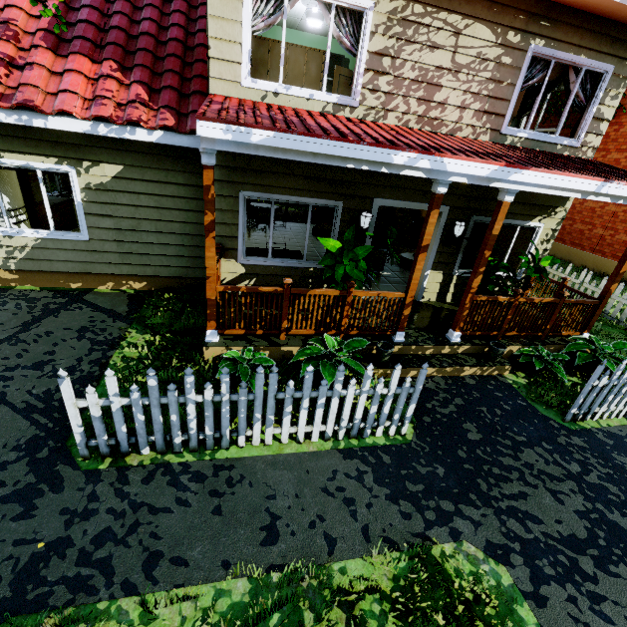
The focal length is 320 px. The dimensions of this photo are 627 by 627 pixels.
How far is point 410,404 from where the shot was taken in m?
4.25

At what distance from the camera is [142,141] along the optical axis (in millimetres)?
6020

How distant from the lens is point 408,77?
5581 millimetres

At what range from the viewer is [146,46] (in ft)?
19.5

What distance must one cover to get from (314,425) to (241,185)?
4.39m

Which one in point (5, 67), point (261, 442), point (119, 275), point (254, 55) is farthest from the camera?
point (254, 55)

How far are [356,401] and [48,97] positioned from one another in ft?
23.1

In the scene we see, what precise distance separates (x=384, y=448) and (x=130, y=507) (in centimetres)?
299

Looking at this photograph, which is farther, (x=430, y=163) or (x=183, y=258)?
(x=183, y=258)

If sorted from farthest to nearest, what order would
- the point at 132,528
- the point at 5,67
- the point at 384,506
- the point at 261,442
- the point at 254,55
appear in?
the point at 254,55
the point at 5,67
the point at 261,442
the point at 384,506
the point at 132,528

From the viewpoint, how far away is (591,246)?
14468 millimetres

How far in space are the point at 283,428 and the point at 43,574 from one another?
2.42 m

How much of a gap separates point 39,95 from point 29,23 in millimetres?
1728

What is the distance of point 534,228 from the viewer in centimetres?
762

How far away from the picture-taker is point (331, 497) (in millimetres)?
3557

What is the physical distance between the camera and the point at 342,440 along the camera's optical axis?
431 centimetres

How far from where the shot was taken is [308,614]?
8.69 ft

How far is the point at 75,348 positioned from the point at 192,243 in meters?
3.06

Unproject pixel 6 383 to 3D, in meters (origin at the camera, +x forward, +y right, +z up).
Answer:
(4.37, -4.19, -0.96)

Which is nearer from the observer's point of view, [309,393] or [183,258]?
[309,393]

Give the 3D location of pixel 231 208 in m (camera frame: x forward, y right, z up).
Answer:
(6.02, -1.54, 1.96)

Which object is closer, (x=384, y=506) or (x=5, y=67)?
(x=384, y=506)

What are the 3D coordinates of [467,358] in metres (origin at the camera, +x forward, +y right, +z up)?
(6.06, 2.92, -0.86)
